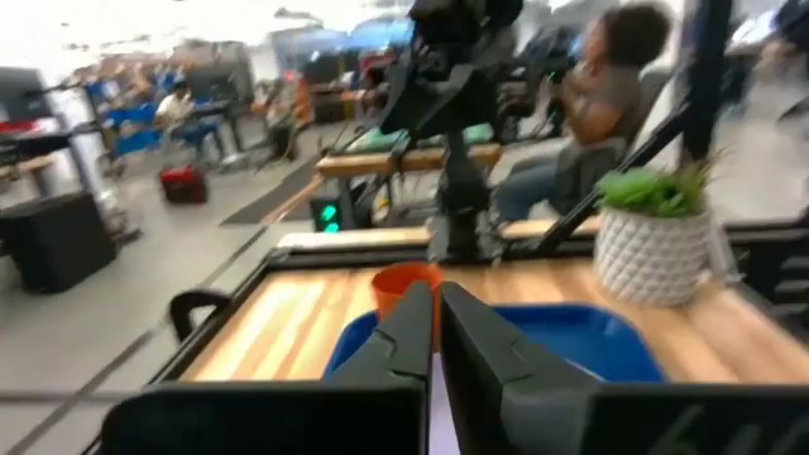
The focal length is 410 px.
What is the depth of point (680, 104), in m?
0.578
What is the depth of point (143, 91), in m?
4.919
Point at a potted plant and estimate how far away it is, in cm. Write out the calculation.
Position in the image: (652, 233)
Endpoints: (651, 169), (651, 303)
Span in the image = 303 - 169 = 134 px
True span ≈ 17.3 cm
Depth = focal length · true span / span in the image = 410 · 17.3 / 134 = 52.9 cm
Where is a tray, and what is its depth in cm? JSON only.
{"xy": [579, 330], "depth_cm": 50.6}
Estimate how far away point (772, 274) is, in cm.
64.3
